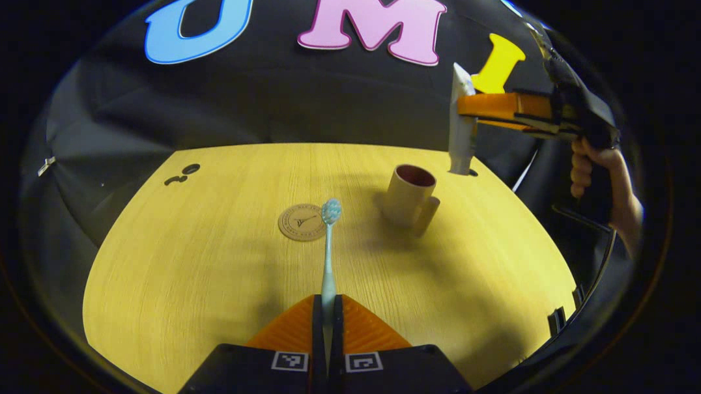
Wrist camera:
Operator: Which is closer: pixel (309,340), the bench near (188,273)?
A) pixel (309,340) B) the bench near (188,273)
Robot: A
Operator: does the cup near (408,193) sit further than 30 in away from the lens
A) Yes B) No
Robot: B
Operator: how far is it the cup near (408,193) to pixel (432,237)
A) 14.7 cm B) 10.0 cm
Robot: B
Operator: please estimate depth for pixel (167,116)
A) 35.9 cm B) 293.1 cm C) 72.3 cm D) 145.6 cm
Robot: A
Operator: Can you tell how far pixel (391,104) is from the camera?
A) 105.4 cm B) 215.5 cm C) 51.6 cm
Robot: C
